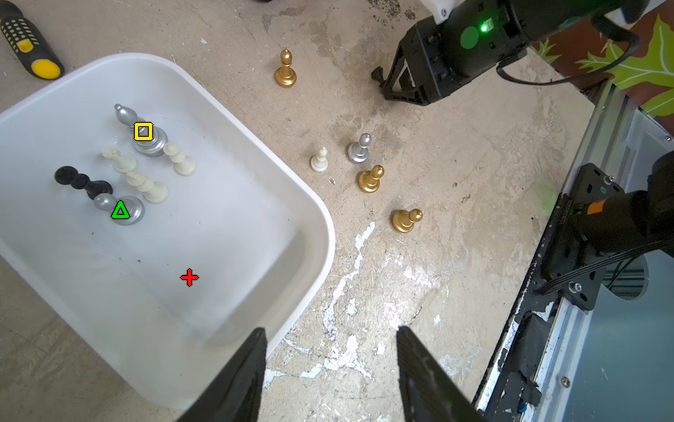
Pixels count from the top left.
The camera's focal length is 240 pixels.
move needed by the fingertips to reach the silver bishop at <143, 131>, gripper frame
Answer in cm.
Left by 17.5cm, then up by 4.8cm, then forward by 16.1cm

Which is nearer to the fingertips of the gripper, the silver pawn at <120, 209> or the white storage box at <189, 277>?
The white storage box

